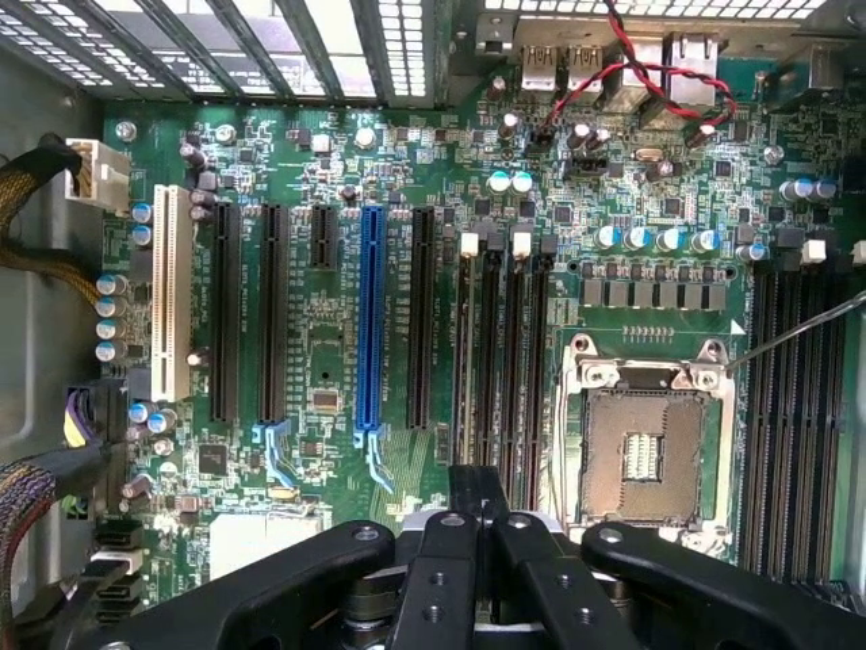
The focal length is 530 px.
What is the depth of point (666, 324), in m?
0.223
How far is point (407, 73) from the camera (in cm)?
18.7
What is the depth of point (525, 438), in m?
0.223
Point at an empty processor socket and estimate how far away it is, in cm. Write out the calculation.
Pixel: (643, 454)
Endpoints: (585, 454), (699, 461)
Size in pixels = √((699 - 585)² + (461 - 454)²) = 114 px
True size ≈ 4.8 cm
Distance from the camera = focal length × true size / size in pixels = 530 × 4.8 / 114 = 22.3 cm
